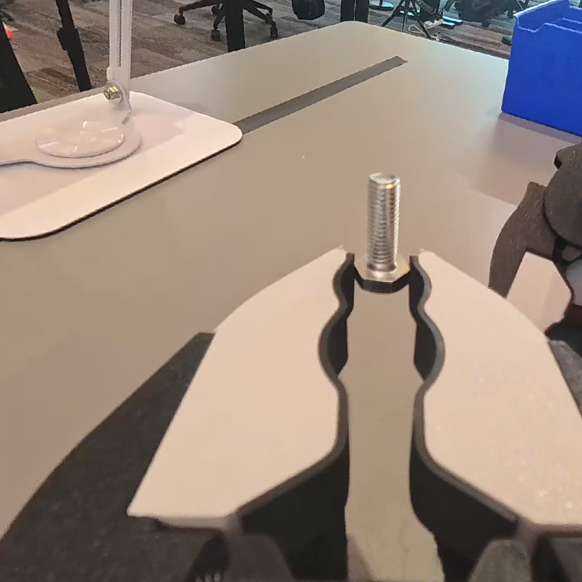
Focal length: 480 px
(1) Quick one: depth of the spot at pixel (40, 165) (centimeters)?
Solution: roughly 41.3 cm
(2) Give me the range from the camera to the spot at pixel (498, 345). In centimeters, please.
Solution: roughly 8.6 cm
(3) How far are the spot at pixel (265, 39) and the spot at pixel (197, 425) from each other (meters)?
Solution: roughly 3.688 m
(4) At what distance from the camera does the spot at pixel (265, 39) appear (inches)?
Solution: roughly 131.6 in
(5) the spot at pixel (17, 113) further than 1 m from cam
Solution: no
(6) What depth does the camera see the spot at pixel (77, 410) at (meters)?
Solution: roughly 0.244 m
